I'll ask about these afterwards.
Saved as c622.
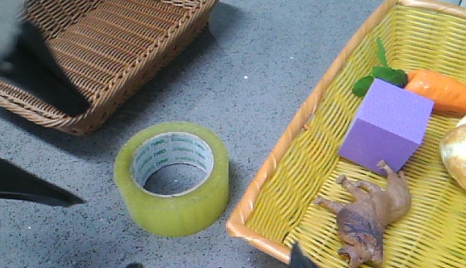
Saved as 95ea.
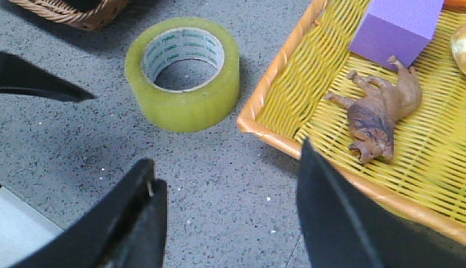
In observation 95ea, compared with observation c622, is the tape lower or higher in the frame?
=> higher
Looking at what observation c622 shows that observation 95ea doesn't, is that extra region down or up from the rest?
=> up
